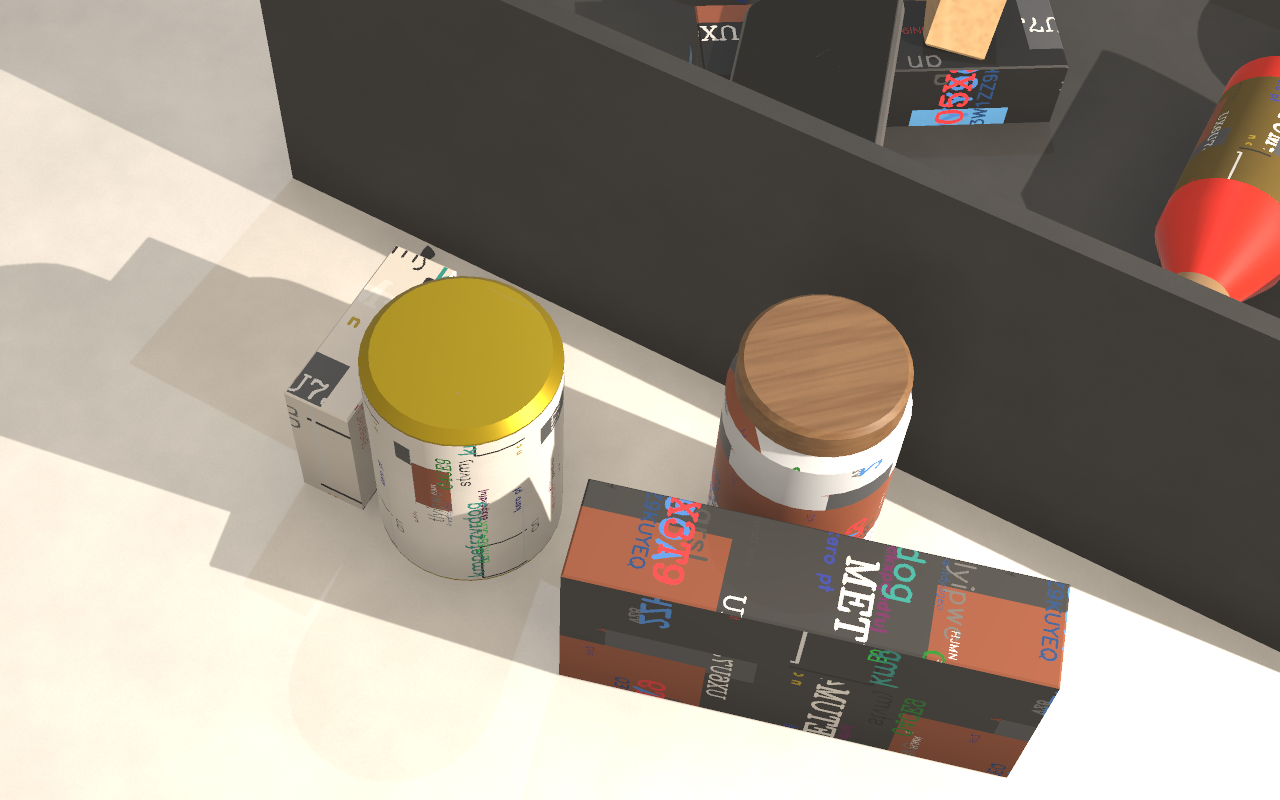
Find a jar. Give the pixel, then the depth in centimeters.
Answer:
(814, 416), 58.6 centimeters

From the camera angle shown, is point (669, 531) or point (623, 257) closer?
point (669, 531)

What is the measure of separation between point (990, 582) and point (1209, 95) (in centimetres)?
36.2

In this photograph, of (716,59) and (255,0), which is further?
(255,0)

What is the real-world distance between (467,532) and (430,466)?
0.154 feet

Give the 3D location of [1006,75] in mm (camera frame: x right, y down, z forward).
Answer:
(171, -151, 813)

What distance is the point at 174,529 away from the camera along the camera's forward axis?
27.70 inches

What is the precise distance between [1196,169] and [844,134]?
23.7 centimetres

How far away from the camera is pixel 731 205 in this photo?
659 mm

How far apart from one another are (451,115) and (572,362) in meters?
0.121

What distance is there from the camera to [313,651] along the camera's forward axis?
677 mm

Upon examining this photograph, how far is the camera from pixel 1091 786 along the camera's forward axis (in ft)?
2.167

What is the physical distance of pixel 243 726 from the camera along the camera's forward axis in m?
0.659

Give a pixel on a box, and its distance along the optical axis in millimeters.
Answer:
(809,628), 599 millimeters

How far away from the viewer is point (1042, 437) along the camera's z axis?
0.669 metres

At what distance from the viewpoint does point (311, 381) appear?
26.17 inches

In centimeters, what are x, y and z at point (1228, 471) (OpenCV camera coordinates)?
(21.2, 2.6, 62.9)

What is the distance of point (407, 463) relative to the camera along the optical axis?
627mm

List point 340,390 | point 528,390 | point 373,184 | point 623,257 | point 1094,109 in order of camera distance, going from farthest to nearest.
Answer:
point 1094,109 > point 373,184 > point 623,257 > point 340,390 > point 528,390
